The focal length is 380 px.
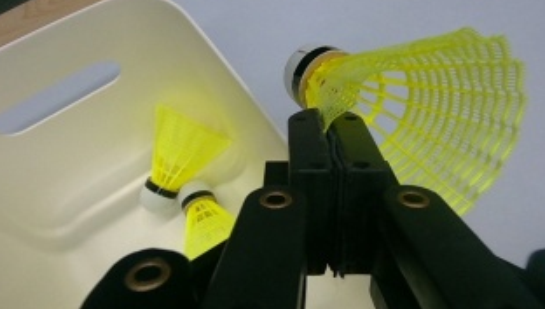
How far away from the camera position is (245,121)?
0.782 ft

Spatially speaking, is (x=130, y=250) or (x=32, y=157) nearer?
(x=32, y=157)

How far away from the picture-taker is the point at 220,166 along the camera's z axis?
12.73 inches

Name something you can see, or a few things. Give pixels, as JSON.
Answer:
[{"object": "yellow shuttlecock", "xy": [414, 110]}]

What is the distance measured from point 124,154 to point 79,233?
7.2cm

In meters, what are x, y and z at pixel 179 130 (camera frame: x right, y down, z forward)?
(-0.067, -0.018, 0.277)

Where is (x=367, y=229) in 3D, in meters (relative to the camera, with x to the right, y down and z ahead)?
(0.022, 0.018, 0.087)

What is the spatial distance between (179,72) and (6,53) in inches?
3.91

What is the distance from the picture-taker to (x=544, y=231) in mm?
304

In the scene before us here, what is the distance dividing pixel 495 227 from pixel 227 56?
0.286 meters

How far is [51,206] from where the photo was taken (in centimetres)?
30.9

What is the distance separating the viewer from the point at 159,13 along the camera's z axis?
0.219 metres

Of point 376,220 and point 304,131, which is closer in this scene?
point 376,220

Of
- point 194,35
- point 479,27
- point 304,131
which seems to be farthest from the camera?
point 479,27

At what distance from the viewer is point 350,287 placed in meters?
0.292

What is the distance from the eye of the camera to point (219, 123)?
29.1 cm

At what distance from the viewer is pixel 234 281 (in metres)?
0.058

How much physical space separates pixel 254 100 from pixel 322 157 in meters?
0.102
